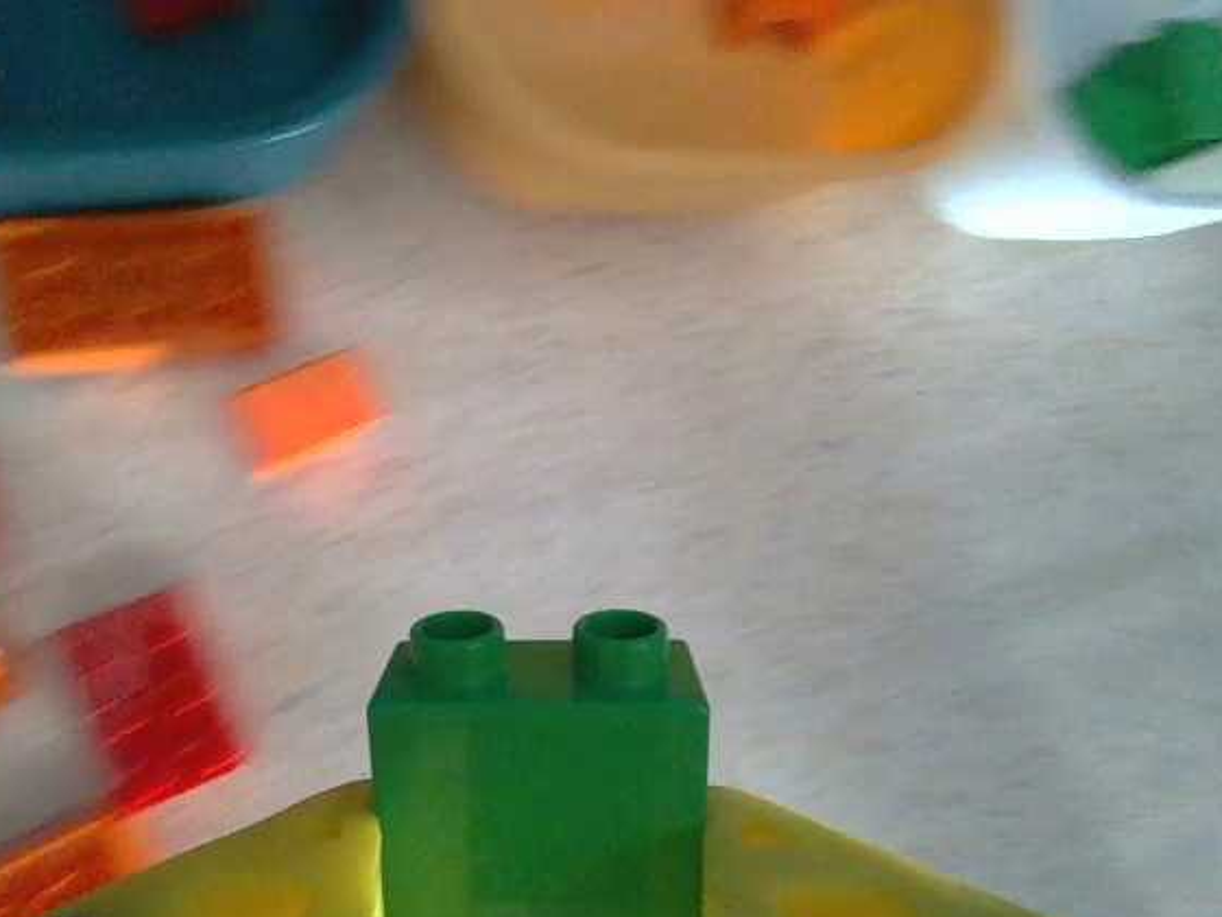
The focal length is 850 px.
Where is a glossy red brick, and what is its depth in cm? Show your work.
Position in the image: (166, 736)
Opposite edges: (117, 611), (184, 790)
Apparent size = sqrt((184 - 117)^2 + (790 - 611)^2) = 191 px
Actual size: about 4.6 cm
Depth = focal length * actual size / apparent size = 850 * 4.6 / 191 = 20.5 cm
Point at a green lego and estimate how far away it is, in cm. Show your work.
Position in the image: (540, 765)
Opposite edges: (380, 824), (703, 824)
Apparent size = 703 - 380 = 323 px
Actual size: about 3.0 cm
Depth = focal length * actual size / apparent size = 850 * 3.0 / 323 = 7.9 cm
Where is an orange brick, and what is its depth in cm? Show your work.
Position in the image: (317, 405)
Opposite edges: (247, 437), (370, 385)
Apparent size = sqrt((370 - 247)^2 + (437 - 385)^2) = 134 px
Actual size: about 3.1 cm
Depth = focal length * actual size / apparent size = 850 * 3.1 / 134 = 19.7 cm
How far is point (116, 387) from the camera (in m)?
0.216
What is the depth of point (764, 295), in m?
0.275
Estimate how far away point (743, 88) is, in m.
0.268
